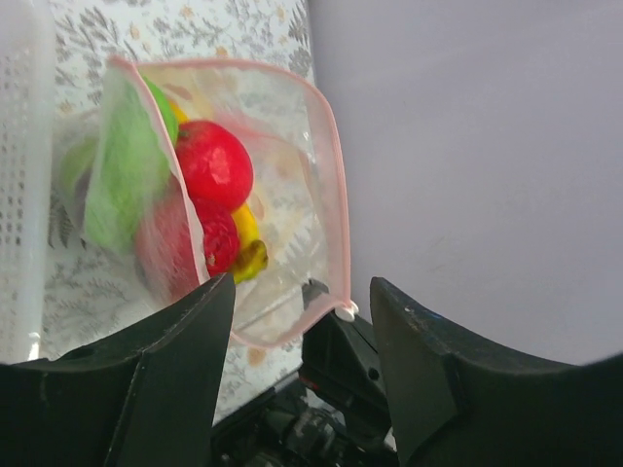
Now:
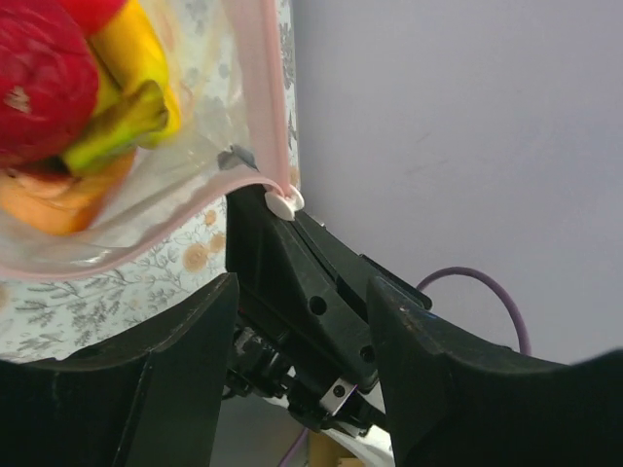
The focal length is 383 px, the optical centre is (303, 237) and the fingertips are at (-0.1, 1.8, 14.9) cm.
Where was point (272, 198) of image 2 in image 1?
[339, 310]
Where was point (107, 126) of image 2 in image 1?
[240, 267]
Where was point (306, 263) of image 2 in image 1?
[362, 347]
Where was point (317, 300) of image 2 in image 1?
[373, 370]
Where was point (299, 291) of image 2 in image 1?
[360, 366]
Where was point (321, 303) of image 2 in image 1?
[375, 372]
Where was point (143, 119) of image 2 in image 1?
[258, 263]
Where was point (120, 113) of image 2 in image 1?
[246, 260]
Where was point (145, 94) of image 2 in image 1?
[258, 249]
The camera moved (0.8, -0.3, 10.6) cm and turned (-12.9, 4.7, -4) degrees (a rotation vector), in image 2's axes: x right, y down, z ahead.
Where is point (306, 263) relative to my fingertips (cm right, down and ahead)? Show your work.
Match in image 1: (362, 347)
Lens distortion: too large to triangulate
Depth ≈ 17.9 cm
Right of the camera = (x − centre x) × depth ÷ focal length = (306 − 303) × 17.9 ÷ 383 = 0.1 cm
Down from the camera = (y − centre y) × depth ÷ focal length = (263 − 237) × 17.9 ÷ 383 = 1.2 cm
Offset = (right, down, depth) − fingertips = (0.1, 1.2, 17.9) − (-0.1, 1.8, 14.9) = (0.2, -0.6, 3.0) cm
Would the fingertips close on that exact spot? no
